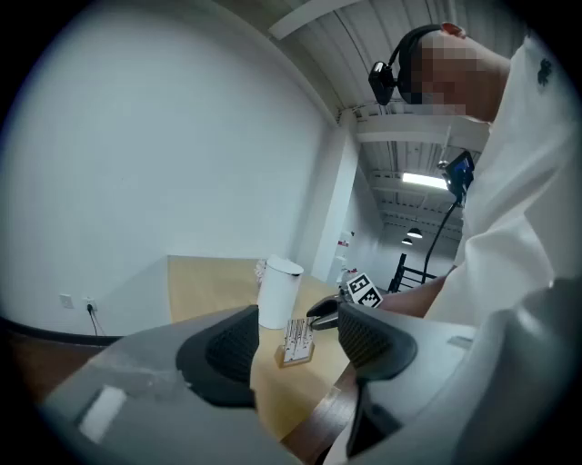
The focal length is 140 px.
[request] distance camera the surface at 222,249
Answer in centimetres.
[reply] 89.1 centimetres
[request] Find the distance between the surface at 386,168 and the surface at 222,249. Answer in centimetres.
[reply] 325.1 centimetres
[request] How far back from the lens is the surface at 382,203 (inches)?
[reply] 142.9 inches
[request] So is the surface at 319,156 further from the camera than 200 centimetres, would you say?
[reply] no
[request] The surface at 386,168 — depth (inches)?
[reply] 95.1 inches
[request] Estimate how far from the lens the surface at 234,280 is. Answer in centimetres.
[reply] 67.4 centimetres
